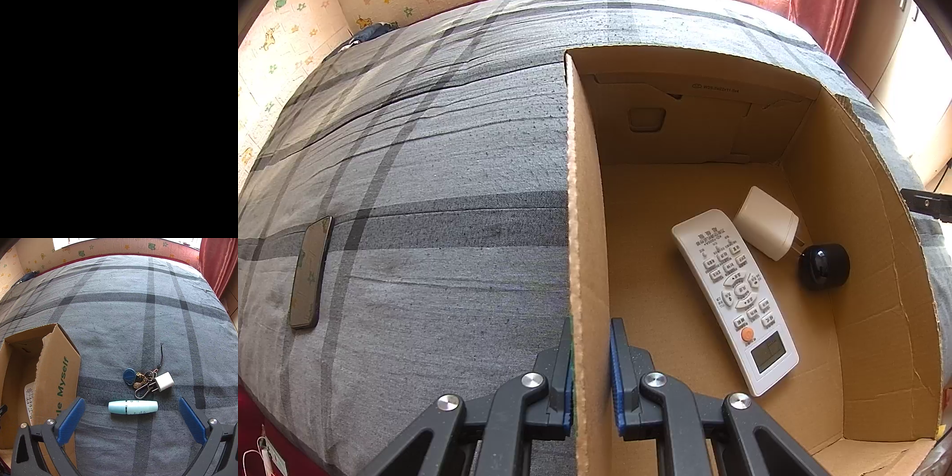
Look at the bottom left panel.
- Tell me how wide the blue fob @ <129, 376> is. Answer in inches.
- 1.0 inches
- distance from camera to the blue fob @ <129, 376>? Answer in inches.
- 8.6 inches
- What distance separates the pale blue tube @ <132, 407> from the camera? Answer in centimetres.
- 18.3 centimetres
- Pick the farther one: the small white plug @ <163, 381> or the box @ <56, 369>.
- the small white plug
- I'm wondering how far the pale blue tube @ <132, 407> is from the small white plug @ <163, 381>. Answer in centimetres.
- 7.3 centimetres
